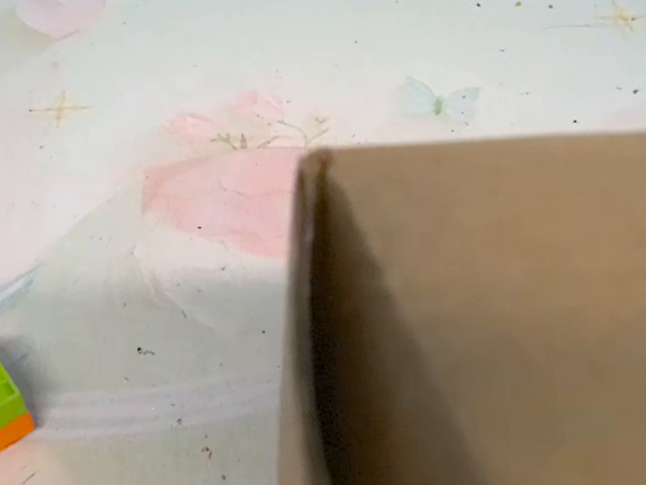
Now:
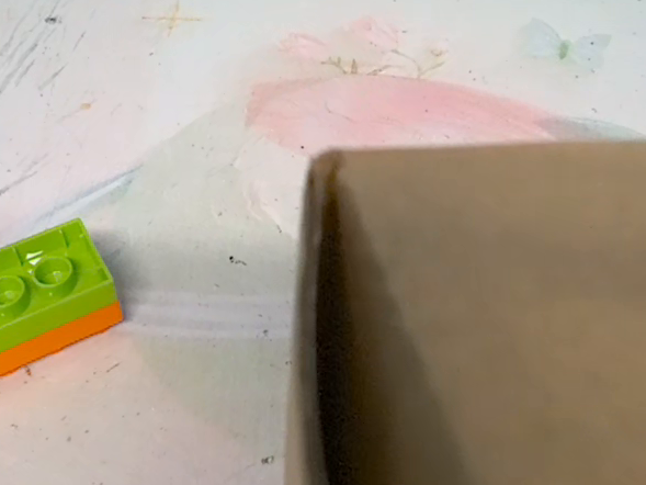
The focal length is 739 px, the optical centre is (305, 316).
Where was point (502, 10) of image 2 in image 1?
[381, 70]
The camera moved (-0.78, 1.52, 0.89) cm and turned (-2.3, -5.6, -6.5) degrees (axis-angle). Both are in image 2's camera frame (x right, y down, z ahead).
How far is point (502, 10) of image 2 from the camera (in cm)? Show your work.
In image 1: (381, 70)
Lens distortion: small, but non-square pixels can throw off triangulation
Depth: about 38.9 cm
